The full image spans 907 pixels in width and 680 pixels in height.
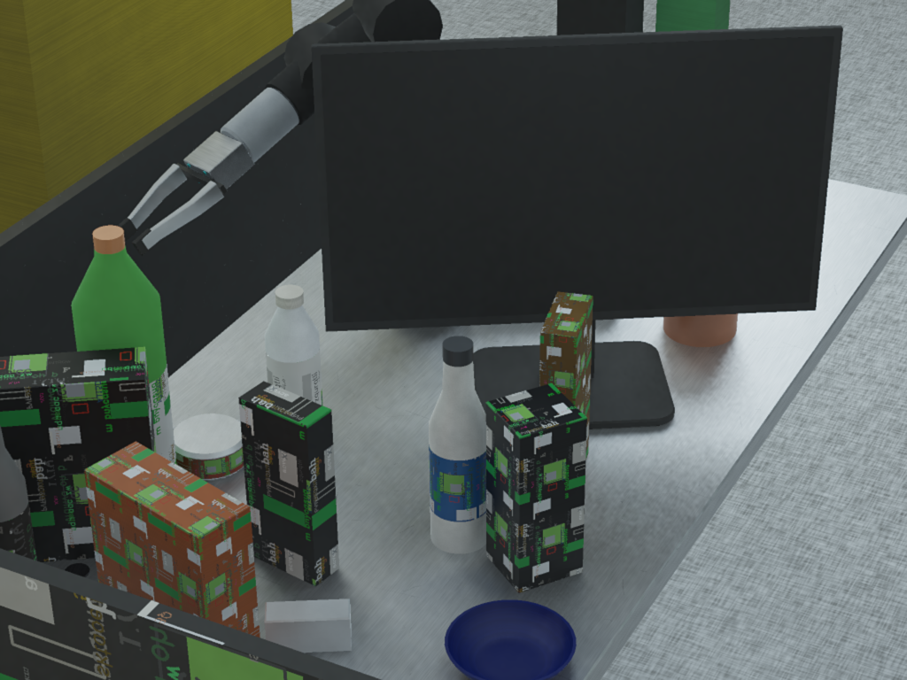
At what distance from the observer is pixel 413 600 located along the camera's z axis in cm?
199.1

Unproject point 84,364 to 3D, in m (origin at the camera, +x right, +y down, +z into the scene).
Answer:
(-0.359, 0.024, 1.975)

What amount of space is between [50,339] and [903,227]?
1101 mm

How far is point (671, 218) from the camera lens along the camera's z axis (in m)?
2.202

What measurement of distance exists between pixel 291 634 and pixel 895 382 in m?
1.809

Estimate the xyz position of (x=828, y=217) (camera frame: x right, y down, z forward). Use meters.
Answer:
(0.492, -0.161, 2.662)

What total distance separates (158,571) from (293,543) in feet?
0.728

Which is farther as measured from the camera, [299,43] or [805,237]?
[299,43]

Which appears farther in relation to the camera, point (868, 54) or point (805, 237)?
point (868, 54)

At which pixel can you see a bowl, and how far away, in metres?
(510,641), 1.931 metres

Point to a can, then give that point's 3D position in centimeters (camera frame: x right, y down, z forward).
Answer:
(209, 445), at (-26.0, 11.3, 216.2)

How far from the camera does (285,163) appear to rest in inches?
113.90

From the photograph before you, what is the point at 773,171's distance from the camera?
218.1 centimetres

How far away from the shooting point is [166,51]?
339.7 cm

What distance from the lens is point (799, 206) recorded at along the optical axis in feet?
7.235

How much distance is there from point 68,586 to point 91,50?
173.4cm

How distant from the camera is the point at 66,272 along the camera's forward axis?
247.6 centimetres

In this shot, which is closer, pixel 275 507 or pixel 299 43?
pixel 275 507

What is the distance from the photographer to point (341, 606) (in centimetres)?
191.9
